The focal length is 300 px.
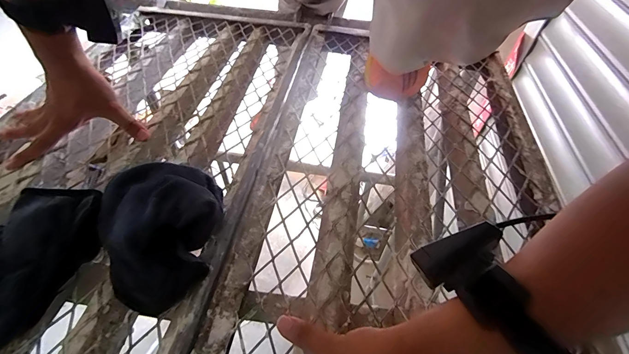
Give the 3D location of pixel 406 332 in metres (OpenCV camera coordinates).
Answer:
(0.069, 0.117, 0.228)

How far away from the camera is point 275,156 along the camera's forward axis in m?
0.429

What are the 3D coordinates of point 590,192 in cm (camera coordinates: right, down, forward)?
(18.9, 1.1, 20.8)

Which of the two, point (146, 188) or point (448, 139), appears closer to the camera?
point (146, 188)

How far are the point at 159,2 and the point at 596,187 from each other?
87.2 cm

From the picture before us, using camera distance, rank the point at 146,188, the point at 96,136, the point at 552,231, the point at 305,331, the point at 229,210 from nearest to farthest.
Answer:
1. the point at 552,231
2. the point at 305,331
3. the point at 146,188
4. the point at 229,210
5. the point at 96,136

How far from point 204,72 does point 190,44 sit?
0.146m

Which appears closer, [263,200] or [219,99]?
[263,200]

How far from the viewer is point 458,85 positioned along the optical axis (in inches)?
22.26

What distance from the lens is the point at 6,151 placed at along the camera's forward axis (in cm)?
43.3

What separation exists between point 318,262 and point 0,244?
32.7cm

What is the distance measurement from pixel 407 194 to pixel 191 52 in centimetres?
50.1

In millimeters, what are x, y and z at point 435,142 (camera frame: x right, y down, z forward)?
(192, -55, 482)

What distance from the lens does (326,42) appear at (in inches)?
25.09

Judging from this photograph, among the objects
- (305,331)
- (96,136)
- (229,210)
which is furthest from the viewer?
(96,136)

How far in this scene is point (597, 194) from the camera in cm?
20.1

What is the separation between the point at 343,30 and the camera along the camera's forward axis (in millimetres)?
658

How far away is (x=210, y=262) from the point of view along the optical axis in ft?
1.041

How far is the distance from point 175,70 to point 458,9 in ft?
1.734

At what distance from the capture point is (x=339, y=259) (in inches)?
13.31

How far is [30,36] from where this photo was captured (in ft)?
1.073

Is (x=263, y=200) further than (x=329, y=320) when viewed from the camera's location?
Yes

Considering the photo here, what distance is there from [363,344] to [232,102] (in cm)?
41.5
